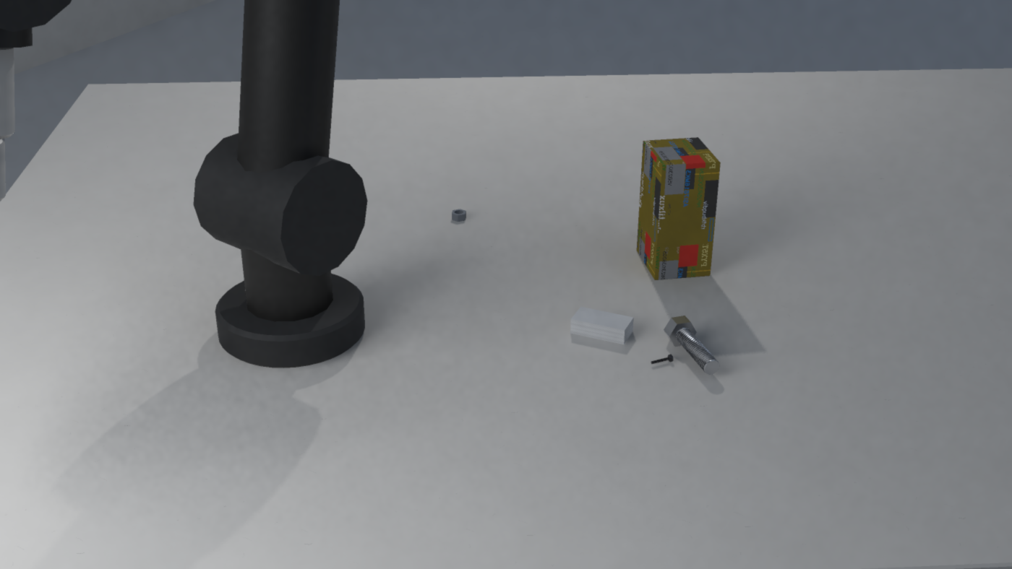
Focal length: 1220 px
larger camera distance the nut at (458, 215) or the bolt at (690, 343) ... the nut
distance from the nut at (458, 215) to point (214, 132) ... 17.8 inches
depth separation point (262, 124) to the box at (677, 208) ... 7.6 inches
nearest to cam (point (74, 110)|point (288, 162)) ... point (288, 162)
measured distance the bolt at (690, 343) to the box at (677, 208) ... 7.0 inches
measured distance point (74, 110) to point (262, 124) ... 32.1 inches
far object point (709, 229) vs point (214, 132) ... point (214, 132)
